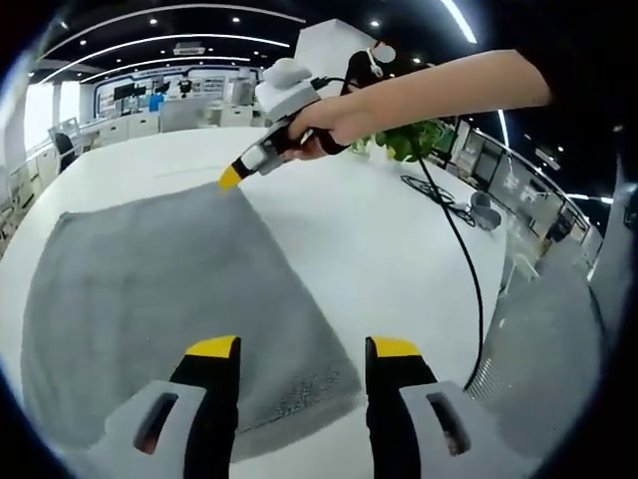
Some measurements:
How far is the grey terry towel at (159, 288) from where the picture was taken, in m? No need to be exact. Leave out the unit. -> 0.17
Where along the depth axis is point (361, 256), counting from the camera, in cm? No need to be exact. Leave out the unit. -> 27
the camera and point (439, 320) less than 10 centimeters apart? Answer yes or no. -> No.
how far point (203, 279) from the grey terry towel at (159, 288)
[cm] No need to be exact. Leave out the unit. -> 5
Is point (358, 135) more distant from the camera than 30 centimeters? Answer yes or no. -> No.
